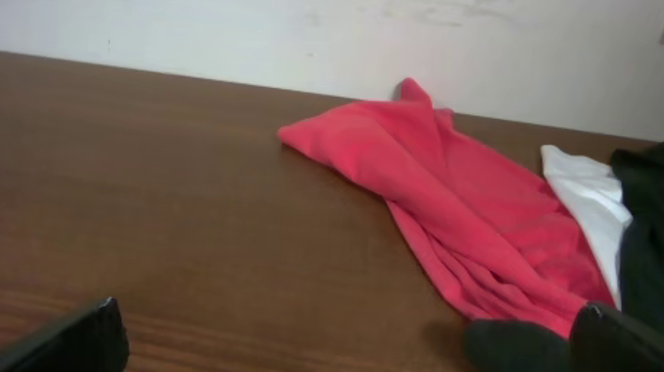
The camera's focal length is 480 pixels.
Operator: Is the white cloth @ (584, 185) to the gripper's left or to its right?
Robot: Right.
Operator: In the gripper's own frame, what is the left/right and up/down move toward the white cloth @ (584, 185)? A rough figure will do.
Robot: 23 cm right / 15 cm down.
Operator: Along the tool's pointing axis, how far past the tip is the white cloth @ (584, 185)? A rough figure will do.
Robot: Approximately 34 cm.
